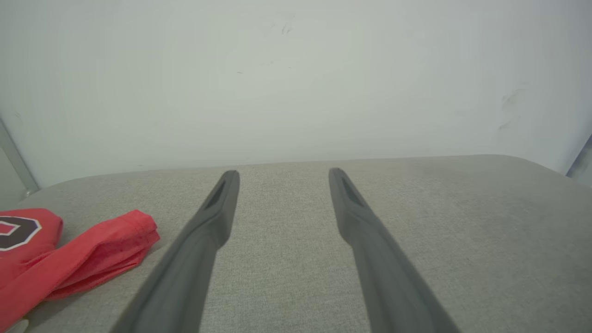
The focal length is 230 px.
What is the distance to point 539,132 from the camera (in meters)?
0.758

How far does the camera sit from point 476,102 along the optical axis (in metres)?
0.659

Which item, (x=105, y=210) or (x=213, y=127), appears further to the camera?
(x=213, y=127)

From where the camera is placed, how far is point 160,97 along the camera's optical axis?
522 millimetres

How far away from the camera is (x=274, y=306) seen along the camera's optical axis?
20.3 cm

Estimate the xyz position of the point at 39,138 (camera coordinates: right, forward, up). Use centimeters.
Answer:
(-61.4, 51.7, 5.1)

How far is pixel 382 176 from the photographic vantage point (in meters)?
0.414

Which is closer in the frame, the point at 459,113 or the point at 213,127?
the point at 213,127

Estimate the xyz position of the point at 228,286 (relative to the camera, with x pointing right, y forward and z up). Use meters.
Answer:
(-0.063, 0.219, -0.123)

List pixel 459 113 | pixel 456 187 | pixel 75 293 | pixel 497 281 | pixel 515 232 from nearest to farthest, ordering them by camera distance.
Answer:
pixel 75 293, pixel 497 281, pixel 515 232, pixel 456 187, pixel 459 113

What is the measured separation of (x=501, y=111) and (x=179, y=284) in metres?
0.949

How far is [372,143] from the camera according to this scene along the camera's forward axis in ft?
2.169

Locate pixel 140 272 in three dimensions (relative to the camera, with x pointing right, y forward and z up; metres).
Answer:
(-0.157, 0.228, -0.116)

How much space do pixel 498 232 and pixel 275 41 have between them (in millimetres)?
525

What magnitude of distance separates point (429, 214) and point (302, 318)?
230mm

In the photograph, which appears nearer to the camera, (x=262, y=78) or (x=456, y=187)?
(x=456, y=187)

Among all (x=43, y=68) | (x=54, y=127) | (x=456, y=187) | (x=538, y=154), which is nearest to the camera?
(x=456, y=187)

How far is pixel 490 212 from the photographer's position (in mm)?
326

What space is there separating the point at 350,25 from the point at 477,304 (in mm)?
545

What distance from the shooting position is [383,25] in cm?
52.6

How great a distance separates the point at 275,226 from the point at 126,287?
0.535 ft

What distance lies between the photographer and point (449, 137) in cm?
69.7

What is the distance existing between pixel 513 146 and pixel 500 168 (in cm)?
44.6
